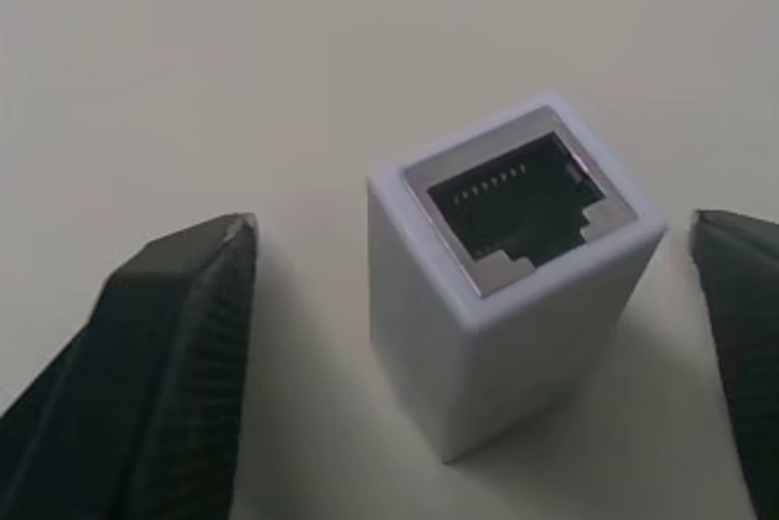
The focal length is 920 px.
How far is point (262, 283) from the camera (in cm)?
10.7
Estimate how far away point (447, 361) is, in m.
0.09
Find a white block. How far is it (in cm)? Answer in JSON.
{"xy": [514, 236], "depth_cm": 8.2}
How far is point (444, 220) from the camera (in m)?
0.08
